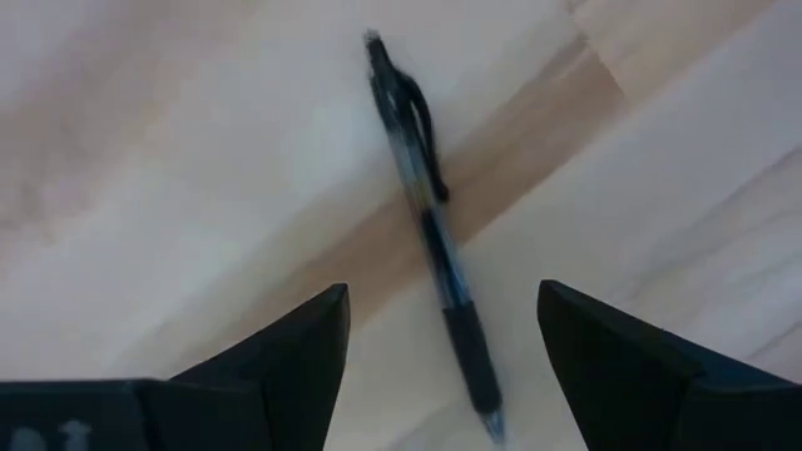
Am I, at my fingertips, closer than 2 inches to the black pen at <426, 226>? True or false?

True.

